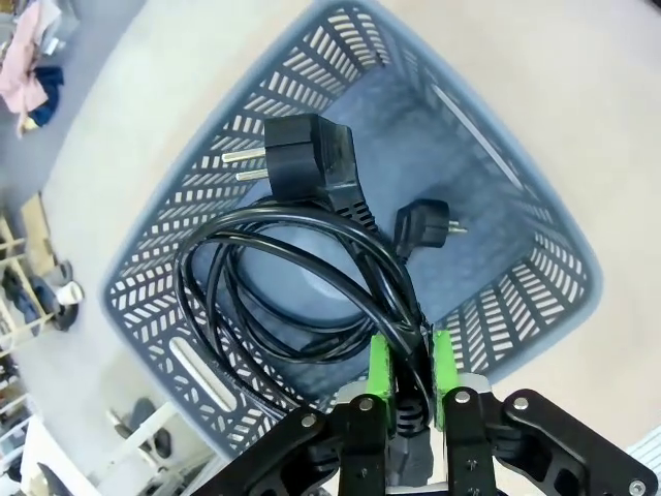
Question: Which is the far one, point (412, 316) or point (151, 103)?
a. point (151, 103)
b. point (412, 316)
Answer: a

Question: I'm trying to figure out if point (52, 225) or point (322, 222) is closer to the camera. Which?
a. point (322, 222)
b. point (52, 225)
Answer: a

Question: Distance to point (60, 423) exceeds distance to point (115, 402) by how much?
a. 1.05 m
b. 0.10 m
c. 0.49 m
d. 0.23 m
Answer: c

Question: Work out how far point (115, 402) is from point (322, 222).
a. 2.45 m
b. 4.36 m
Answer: a

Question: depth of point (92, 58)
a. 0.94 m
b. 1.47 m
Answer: b

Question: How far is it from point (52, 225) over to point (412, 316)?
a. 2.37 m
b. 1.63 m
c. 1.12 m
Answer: a

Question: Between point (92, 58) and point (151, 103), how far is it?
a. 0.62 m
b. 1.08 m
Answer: a

